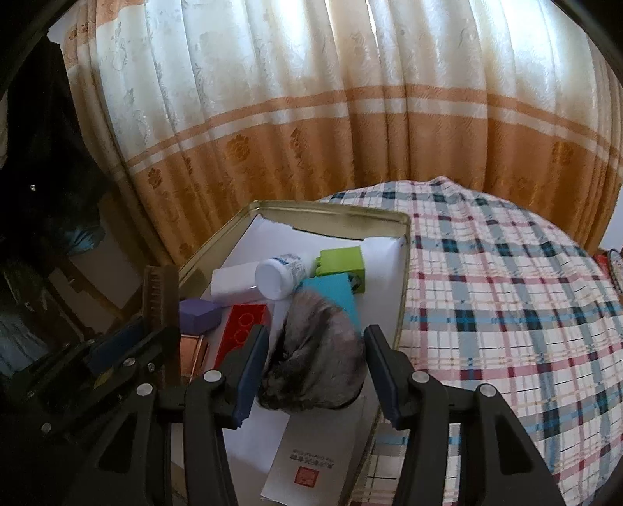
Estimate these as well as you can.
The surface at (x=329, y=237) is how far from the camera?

Its depth is about 284 mm.

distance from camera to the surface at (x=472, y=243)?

I'd say 247 mm.

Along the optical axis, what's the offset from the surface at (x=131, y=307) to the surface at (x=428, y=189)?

-724 mm, approximately.

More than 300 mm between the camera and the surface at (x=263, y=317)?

Nope

